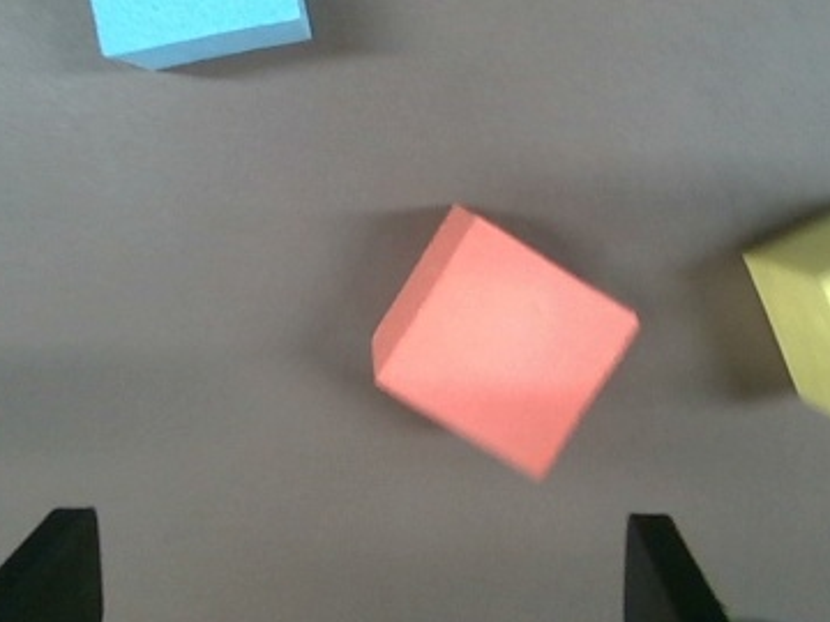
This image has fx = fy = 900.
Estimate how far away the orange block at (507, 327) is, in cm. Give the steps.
True span ≈ 6.3 cm
Edges: (445, 428), (550, 260)
Apparent span = √((550 - 445)² + (428 - 260)²) = 198 px
Distance from the camera = focal length × true span / apparent span = 900 × 6.3 / 198 = 28.6 cm
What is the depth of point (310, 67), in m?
0.325
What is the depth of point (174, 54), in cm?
28.5
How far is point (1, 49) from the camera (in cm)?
31.8
